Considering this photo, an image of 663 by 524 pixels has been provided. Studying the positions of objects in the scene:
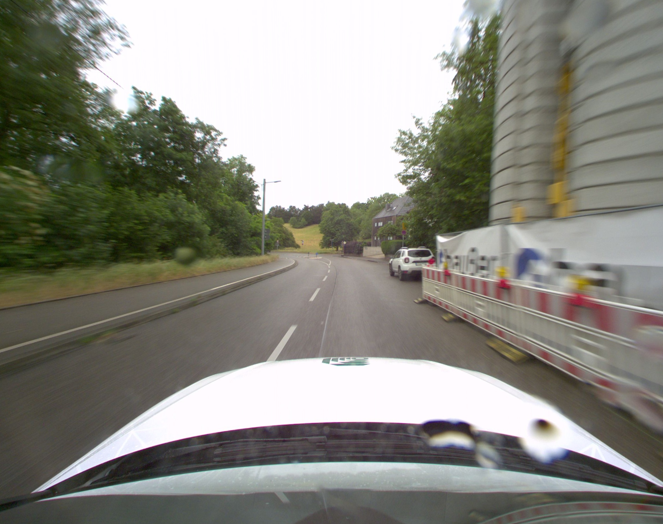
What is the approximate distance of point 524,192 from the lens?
176 inches

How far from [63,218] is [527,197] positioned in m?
13.4

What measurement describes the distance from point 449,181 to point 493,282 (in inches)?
364

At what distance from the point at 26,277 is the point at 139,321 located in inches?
144

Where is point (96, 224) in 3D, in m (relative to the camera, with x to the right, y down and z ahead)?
(-9.23, -1.46, 11.47)

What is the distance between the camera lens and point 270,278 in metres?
16.7

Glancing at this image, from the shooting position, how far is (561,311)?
3.20m

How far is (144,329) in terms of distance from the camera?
591cm

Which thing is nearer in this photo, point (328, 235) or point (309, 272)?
point (309, 272)

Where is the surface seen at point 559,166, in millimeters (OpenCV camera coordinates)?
(3462, -1429, 4108)

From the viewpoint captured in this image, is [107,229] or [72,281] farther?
[107,229]

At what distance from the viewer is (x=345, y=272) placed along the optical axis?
19690mm

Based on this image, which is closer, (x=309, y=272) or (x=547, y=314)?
(x=547, y=314)

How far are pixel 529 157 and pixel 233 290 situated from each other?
10.3m

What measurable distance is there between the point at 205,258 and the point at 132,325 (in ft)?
45.9

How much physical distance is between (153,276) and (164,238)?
5.15 m

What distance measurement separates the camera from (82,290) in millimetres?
8631

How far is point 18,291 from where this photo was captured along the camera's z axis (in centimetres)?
724

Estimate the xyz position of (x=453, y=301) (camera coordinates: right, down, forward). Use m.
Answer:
(2.70, 0.84, 6.17)

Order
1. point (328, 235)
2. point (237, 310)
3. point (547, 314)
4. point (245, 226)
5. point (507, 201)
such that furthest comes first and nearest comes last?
point (328, 235) > point (245, 226) > point (237, 310) > point (507, 201) > point (547, 314)

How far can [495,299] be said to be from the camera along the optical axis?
4.53 m

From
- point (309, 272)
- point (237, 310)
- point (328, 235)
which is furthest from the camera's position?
point (328, 235)

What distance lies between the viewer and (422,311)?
7.11 m
